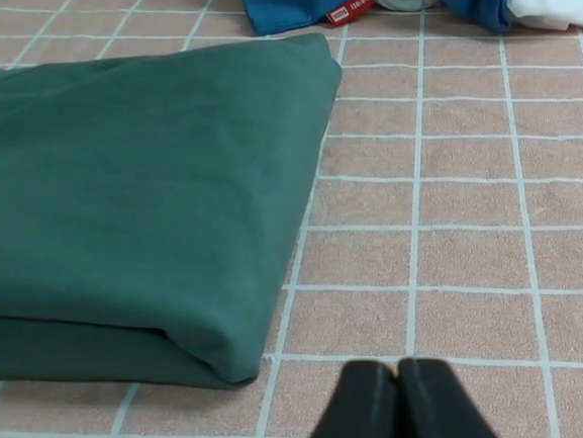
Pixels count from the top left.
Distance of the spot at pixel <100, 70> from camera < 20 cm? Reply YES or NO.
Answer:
NO
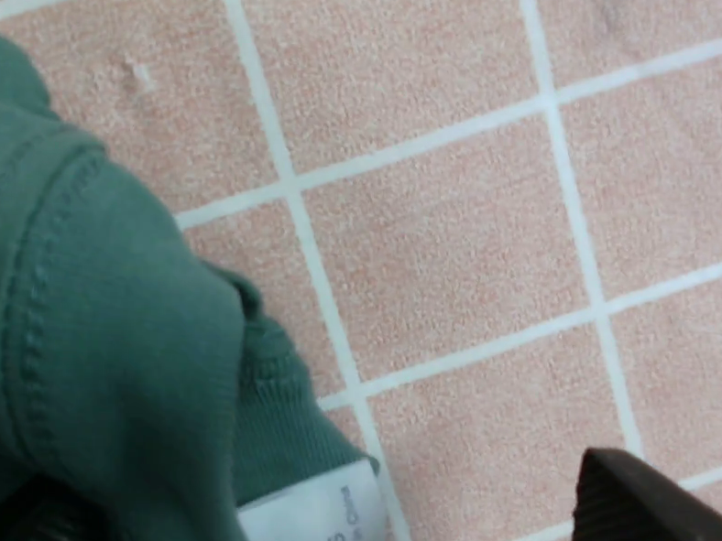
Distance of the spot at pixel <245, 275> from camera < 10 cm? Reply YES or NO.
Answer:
NO
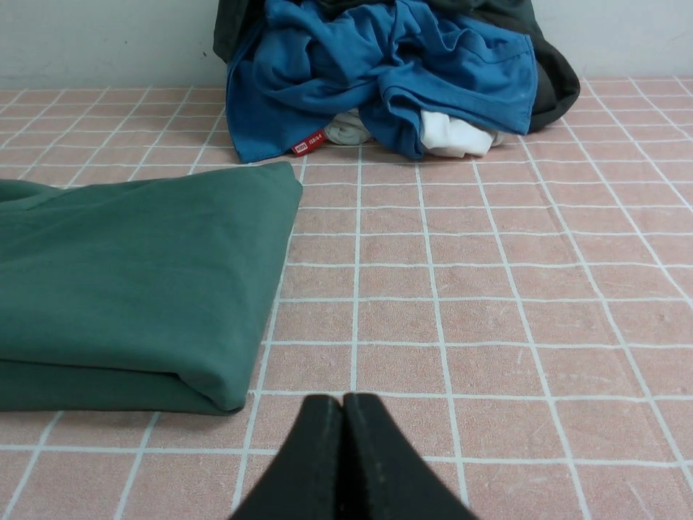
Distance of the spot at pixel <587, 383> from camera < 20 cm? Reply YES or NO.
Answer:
NO
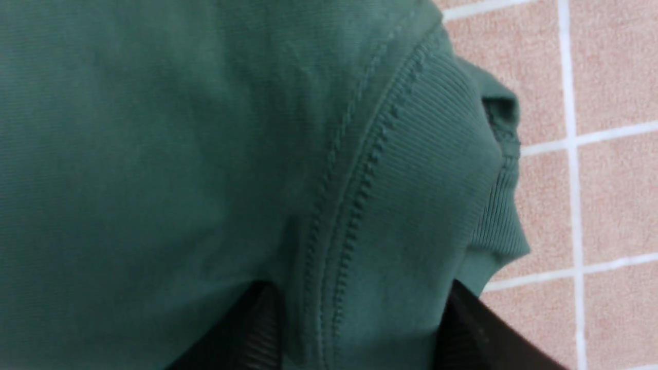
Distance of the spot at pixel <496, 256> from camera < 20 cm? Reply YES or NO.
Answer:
YES
